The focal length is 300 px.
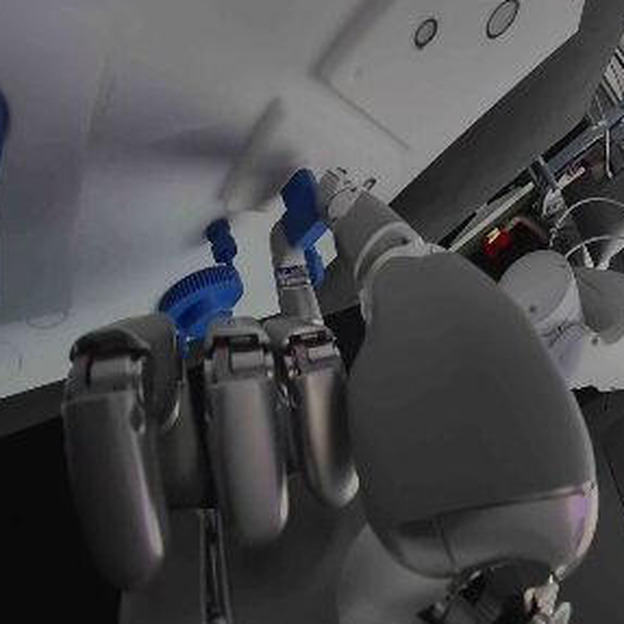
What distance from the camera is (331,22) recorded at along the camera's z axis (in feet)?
0.275

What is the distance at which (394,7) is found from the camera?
0.080m

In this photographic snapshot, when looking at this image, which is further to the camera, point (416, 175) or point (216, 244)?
point (416, 175)

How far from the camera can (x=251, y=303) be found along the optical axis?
0.282m

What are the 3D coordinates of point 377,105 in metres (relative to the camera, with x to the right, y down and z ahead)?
(0.029, -0.080, 0.124)

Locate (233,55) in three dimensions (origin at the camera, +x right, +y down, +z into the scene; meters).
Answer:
(-0.028, -0.065, 0.079)

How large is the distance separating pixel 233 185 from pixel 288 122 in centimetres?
3.5

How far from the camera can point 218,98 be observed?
91mm

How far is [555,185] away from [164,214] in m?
1.406

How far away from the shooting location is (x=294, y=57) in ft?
0.298

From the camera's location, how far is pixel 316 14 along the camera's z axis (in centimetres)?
7.9

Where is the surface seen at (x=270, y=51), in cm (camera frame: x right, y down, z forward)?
(-1.7, -7.0, 8.4)

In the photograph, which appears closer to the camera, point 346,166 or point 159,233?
point 159,233

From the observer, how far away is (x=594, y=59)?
17.6 centimetres

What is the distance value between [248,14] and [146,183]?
2.53 inches

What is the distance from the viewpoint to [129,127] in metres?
0.079

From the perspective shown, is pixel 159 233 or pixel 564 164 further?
pixel 564 164

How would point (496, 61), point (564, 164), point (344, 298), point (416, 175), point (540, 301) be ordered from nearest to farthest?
point (496, 61) → point (540, 301) → point (416, 175) → point (344, 298) → point (564, 164)

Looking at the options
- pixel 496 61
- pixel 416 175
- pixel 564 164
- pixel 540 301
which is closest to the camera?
pixel 496 61

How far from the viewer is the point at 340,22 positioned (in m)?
0.085

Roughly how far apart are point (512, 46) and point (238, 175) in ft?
0.565

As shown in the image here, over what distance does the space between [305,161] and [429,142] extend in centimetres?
10.8

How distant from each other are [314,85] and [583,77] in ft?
1.221
